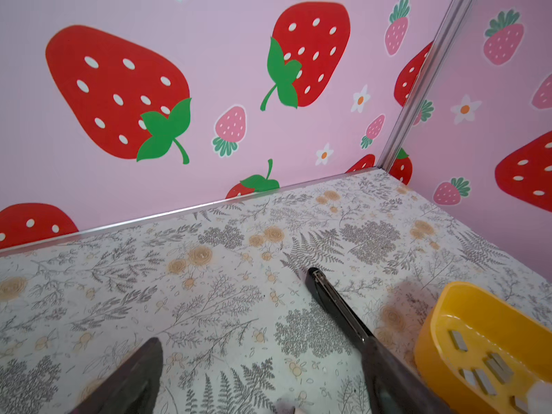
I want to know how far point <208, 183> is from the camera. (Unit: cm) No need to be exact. 50
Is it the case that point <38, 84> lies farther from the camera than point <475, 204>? no
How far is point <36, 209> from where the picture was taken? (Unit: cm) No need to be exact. 36
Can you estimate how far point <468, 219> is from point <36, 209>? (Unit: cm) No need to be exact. 95
